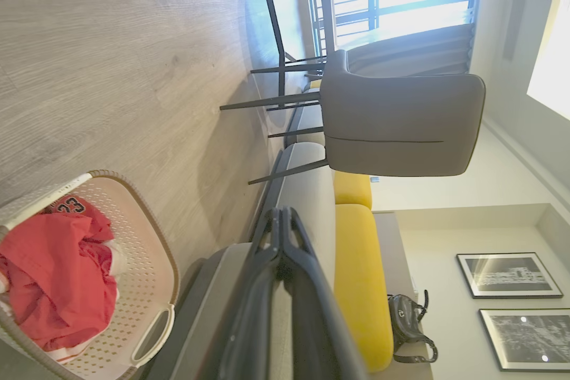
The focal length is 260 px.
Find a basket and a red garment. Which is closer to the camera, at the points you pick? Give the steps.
Basket: at (123, 349), depth ≈ 42.0 cm
Red garment: at (50, 259), depth ≈ 35.7 cm
Depths: 35.7 < 42.0
Closer: red garment
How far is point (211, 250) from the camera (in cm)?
91.1
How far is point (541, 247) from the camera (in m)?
2.35
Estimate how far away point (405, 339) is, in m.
1.91
